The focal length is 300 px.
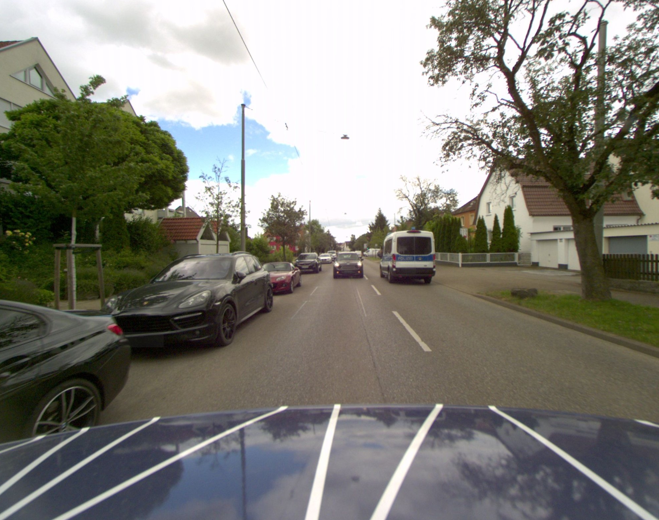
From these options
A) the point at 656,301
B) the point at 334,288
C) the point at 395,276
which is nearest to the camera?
the point at 656,301

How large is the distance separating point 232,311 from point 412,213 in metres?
22.8

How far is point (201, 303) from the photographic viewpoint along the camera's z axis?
487cm

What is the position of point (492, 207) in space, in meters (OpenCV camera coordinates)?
(16.70, -5.32, 30.29)

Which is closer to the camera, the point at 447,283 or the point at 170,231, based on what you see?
the point at 447,283

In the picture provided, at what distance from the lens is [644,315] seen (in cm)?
636

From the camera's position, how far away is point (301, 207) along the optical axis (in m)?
28.1

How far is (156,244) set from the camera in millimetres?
15502

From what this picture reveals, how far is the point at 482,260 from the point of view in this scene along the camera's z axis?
23.7m

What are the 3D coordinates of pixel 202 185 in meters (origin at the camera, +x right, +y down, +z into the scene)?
(-5.35, -3.16, 12.84)

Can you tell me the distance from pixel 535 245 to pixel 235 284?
81.7ft

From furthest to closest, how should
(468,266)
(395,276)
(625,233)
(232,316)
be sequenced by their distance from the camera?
(468,266) → (625,233) → (395,276) → (232,316)

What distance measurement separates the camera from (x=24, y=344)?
2319 millimetres

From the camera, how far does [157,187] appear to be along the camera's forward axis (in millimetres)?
13818

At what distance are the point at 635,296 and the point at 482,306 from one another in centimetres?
478

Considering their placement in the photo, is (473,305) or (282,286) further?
(282,286)

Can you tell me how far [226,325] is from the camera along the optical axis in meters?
5.28

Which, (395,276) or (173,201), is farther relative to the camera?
(173,201)

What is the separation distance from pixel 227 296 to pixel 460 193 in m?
22.5

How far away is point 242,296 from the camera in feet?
20.4

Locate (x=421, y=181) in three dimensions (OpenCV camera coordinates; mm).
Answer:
(7775, -6640, 25082)

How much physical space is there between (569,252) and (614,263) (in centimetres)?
1223

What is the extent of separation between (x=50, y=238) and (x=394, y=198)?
21.8 m
